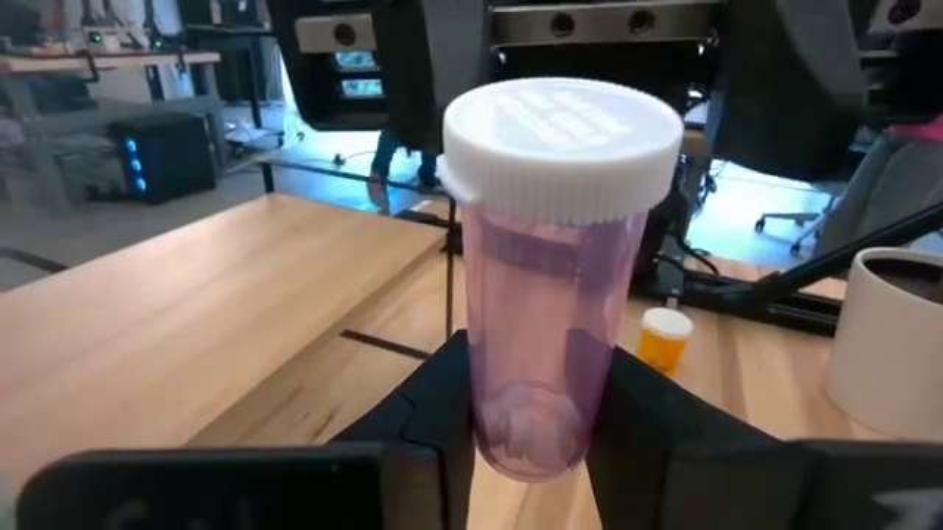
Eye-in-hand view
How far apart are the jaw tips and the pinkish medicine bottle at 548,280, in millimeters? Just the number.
49
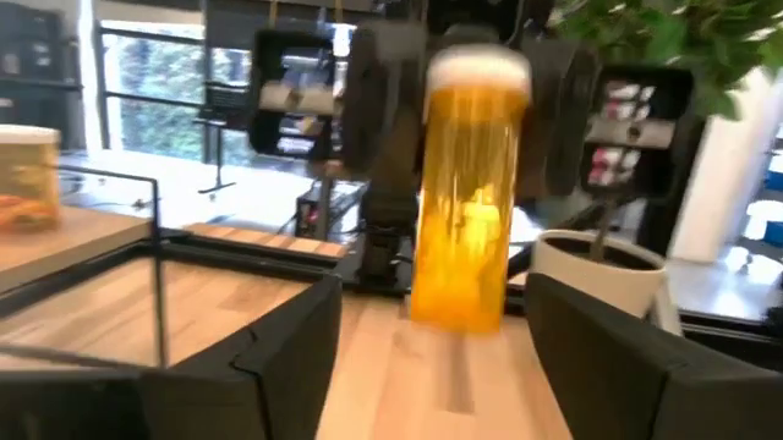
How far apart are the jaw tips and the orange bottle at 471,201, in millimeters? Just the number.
31
